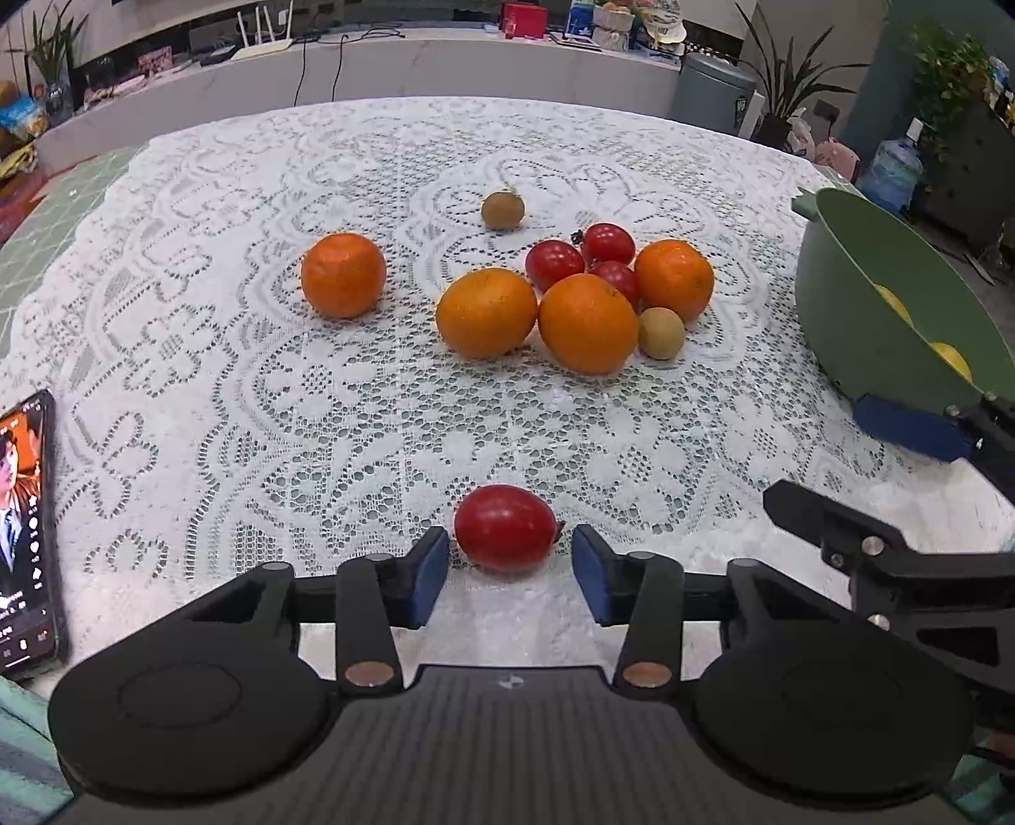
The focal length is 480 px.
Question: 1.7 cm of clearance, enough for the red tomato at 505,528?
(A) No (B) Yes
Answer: (A)

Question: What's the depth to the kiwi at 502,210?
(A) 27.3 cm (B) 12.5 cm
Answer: (A)

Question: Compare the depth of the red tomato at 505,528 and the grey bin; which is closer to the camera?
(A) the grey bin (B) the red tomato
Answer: (B)

